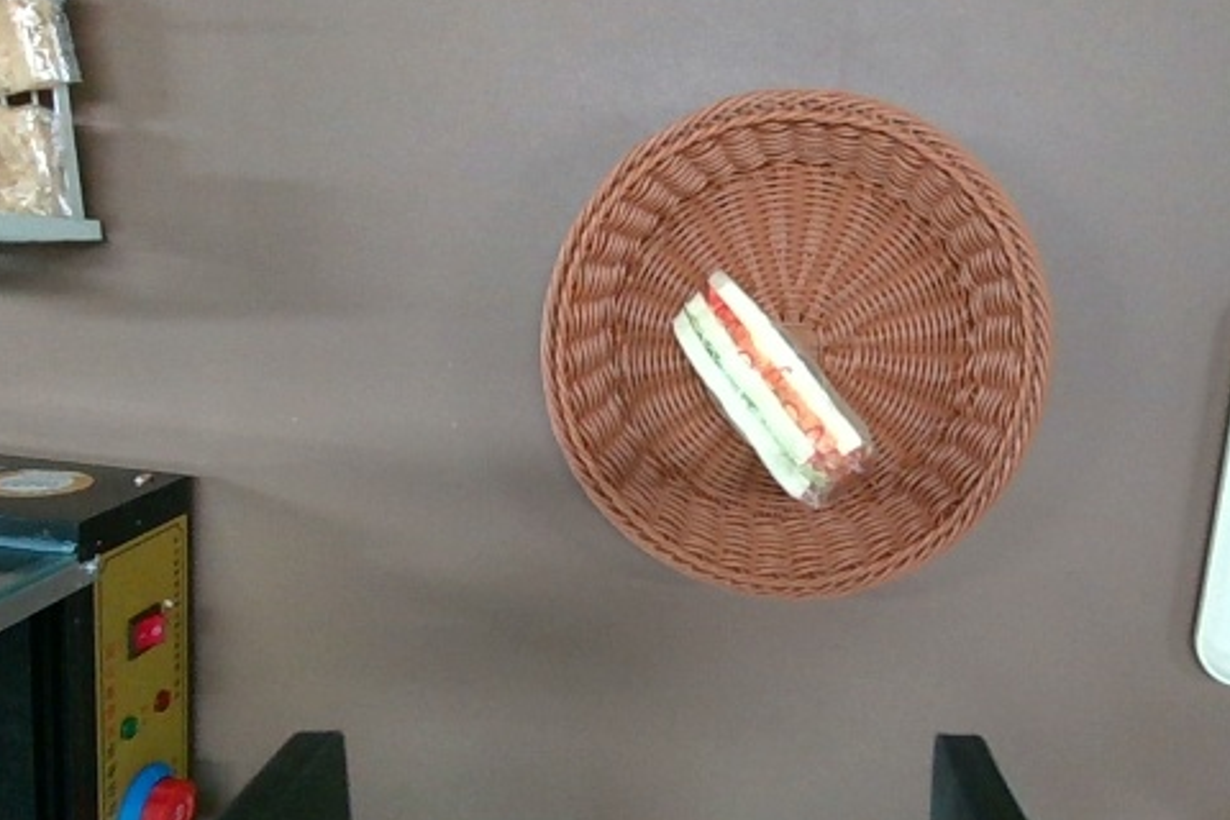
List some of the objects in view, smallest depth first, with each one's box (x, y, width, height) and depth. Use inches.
- wrapped sandwich: [671, 272, 200, 235], 20.4 in
- brown wicker basket: [543, 90, 508, 507], 23.5 in

